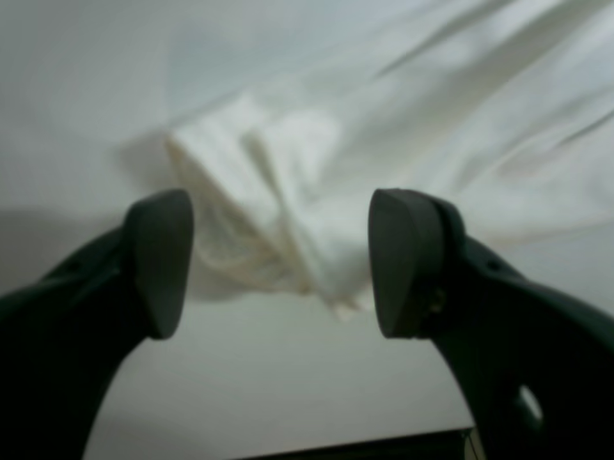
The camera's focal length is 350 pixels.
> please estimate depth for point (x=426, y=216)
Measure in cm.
It's about 8.3 centimetres away.
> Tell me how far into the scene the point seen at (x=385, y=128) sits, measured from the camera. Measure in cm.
18.0 centimetres from the camera.
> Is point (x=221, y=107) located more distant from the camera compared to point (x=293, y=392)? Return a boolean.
False
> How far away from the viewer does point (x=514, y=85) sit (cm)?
Close to 17.6 centimetres.
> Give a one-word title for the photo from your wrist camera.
Fabric
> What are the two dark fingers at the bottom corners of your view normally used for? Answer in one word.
Gripping
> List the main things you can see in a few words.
Crumpled whitish cloth, pale surface, two dark gripper fingers
